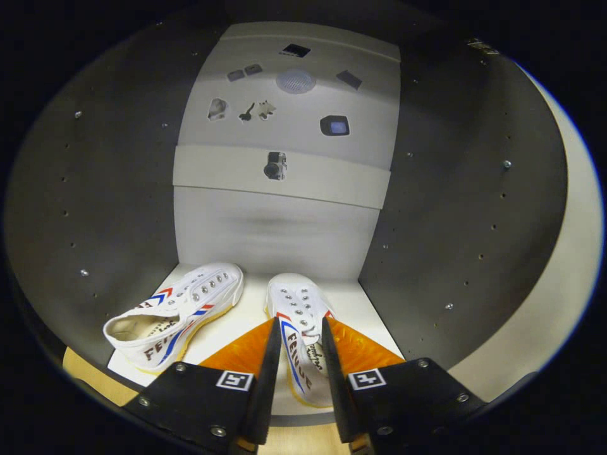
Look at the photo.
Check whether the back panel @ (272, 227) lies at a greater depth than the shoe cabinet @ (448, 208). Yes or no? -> Yes
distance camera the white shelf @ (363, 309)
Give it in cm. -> Approximately 29.6 cm
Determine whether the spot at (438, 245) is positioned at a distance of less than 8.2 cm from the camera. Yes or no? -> No
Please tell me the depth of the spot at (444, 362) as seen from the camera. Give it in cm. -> Approximately 12.4 cm
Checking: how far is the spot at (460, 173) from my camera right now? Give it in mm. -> Approximately 157 mm
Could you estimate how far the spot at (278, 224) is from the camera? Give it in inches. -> Approximately 13.0 in
